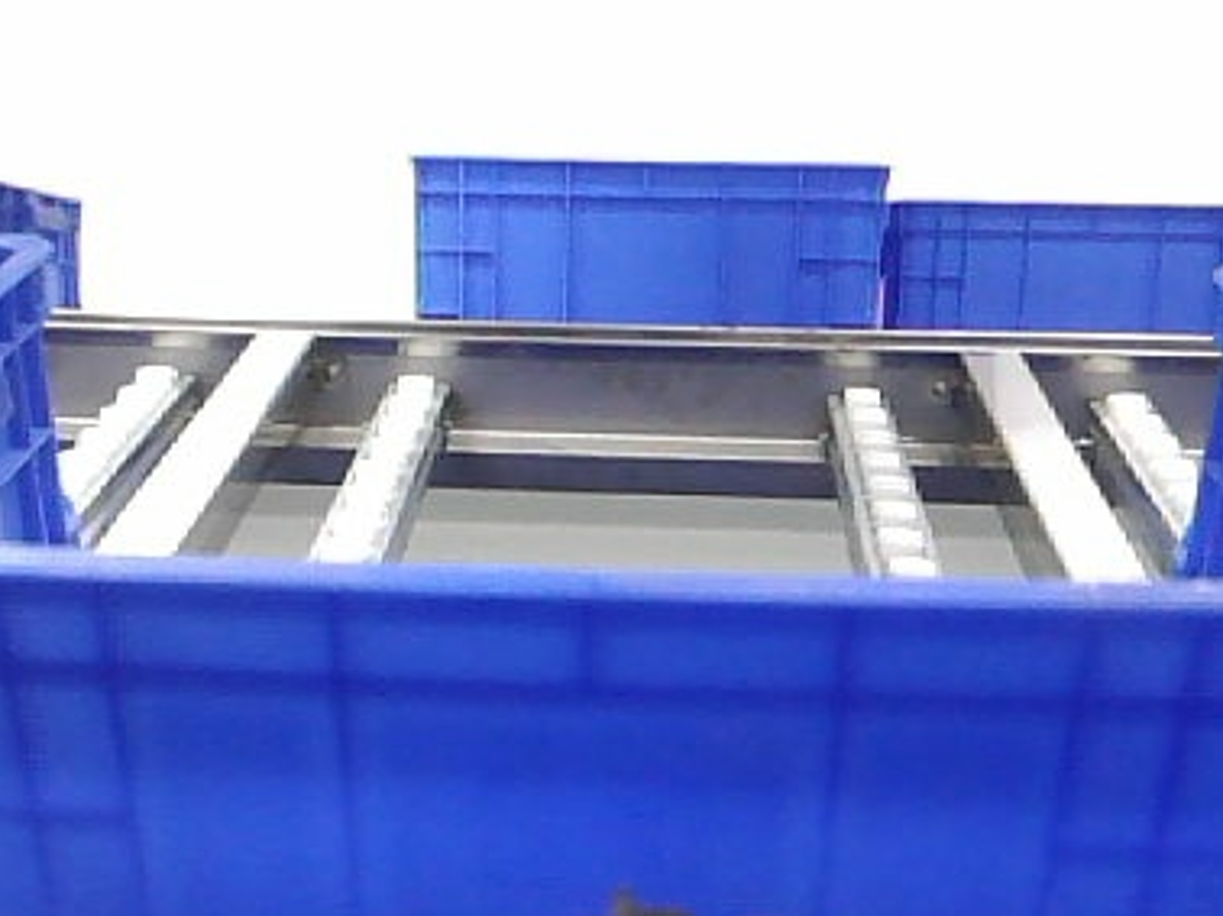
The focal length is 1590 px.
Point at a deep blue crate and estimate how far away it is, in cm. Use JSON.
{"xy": [522, 237], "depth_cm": 147.8}
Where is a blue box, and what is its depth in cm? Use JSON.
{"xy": [4, 885], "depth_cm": 48.4}
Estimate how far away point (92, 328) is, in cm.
110.6
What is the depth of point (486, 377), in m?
1.112
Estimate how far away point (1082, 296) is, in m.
1.799
